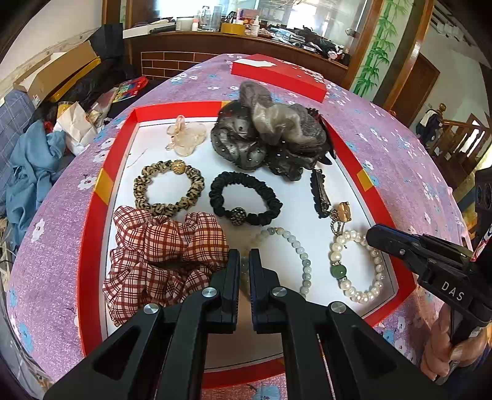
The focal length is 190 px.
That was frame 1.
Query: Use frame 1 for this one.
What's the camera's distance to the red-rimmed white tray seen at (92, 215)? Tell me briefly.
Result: 10.2 centimetres, roughly.
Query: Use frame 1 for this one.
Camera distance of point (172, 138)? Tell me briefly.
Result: I'd estimate 17.6 centimetres.
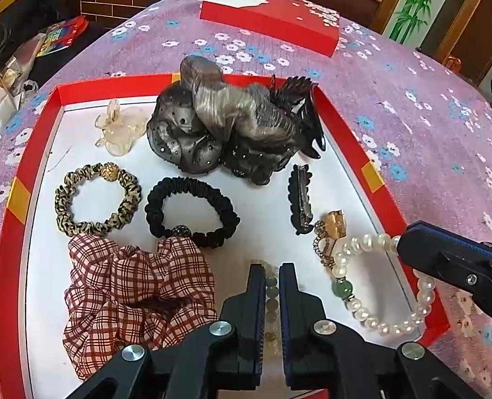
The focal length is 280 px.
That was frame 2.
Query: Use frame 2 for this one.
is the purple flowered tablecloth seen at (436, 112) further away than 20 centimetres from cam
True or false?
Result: true
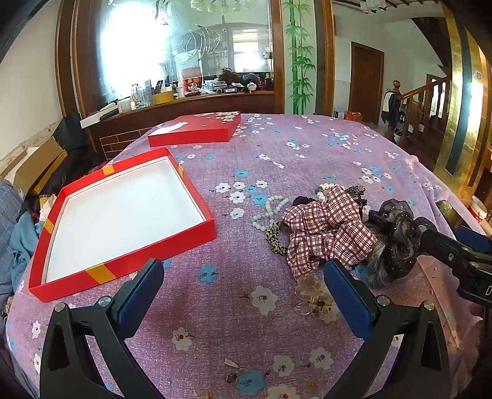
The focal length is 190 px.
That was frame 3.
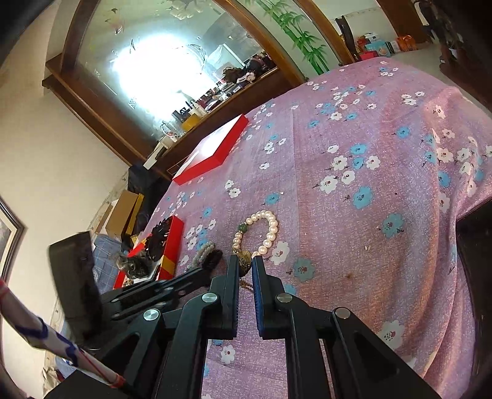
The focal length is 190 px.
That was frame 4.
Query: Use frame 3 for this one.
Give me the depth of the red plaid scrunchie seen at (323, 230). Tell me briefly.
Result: The red plaid scrunchie seen at (323, 230) sits about 16.0 centimetres away.
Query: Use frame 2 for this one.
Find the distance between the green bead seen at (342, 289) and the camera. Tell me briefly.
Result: Depth: 16.5 centimetres.
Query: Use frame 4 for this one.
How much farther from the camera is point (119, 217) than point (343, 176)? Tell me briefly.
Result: About 90.5 centimetres further away.
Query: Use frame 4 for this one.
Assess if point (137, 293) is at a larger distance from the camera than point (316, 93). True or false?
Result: false
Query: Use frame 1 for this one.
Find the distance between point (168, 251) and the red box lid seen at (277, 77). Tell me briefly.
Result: approx 43.8 centimetres
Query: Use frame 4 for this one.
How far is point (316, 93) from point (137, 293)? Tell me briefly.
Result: About 55.8 centimetres apart.
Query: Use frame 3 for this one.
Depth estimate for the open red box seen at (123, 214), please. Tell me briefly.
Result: The open red box seen at (123, 214) sits about 23.2 centimetres away.
